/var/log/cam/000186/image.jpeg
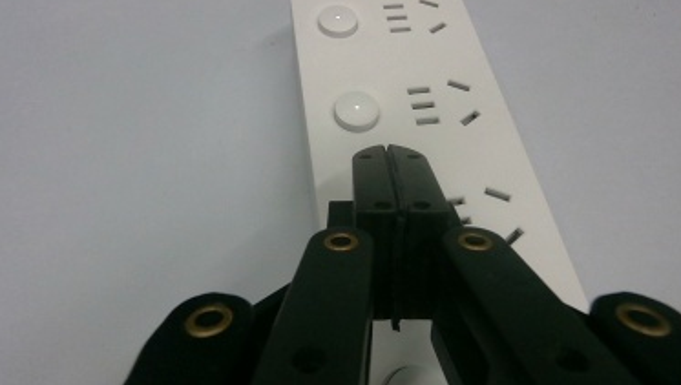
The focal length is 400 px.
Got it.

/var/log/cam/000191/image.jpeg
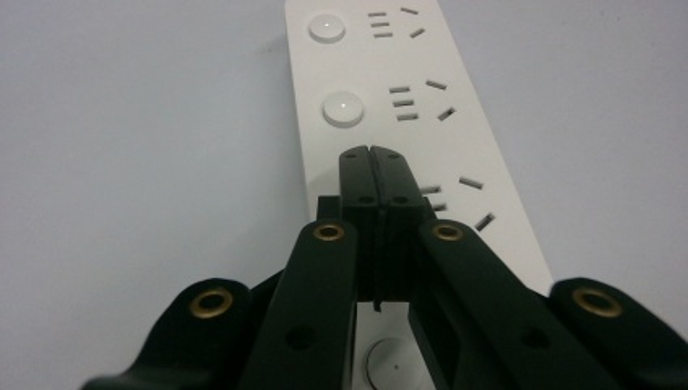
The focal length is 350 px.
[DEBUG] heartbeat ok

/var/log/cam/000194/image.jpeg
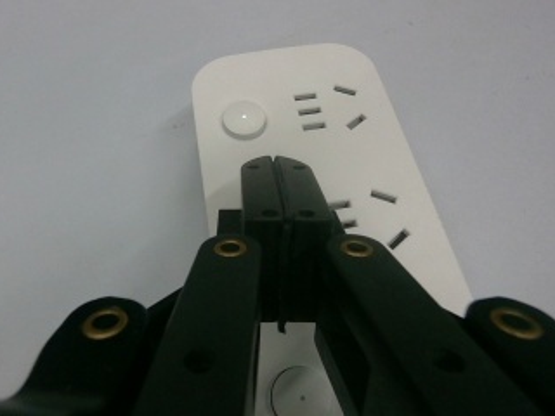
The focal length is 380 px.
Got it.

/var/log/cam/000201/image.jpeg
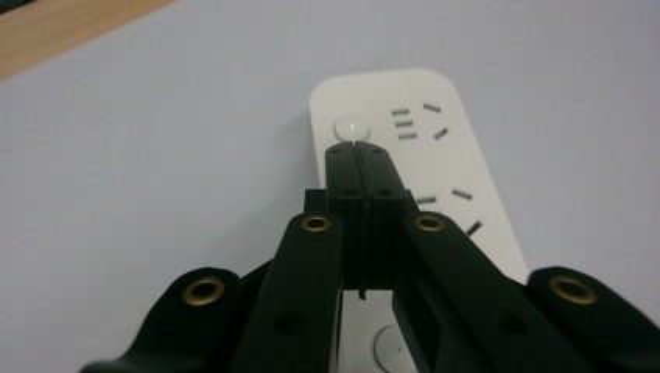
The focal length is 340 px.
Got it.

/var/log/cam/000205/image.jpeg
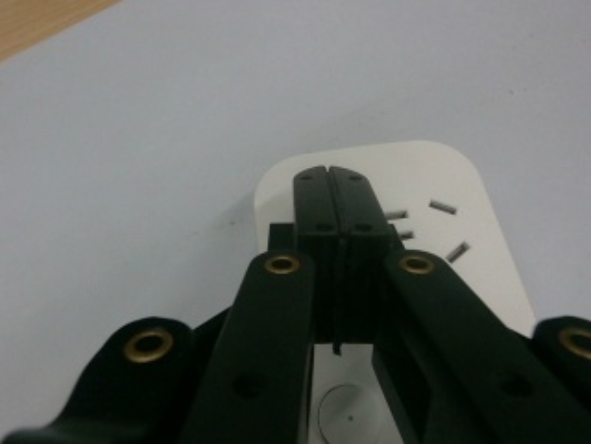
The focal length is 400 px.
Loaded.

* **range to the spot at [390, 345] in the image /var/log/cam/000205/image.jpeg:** 75 mm.
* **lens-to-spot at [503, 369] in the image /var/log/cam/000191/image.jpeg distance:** 47 mm.
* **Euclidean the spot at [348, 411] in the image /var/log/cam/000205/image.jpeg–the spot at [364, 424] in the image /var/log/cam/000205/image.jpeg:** 4 mm.
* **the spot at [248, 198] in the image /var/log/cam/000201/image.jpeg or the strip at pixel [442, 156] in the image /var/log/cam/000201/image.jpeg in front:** The strip at pixel [442, 156] in the image /var/log/cam/000201/image.jpeg.
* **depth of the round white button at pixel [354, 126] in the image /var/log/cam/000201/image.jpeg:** 146 mm.
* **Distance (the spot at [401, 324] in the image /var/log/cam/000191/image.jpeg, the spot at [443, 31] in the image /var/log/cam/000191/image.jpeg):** 122 mm.
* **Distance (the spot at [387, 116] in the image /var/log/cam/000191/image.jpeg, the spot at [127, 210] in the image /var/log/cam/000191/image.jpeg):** 110 mm.
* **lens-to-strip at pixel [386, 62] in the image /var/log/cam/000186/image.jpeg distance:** 143 mm.
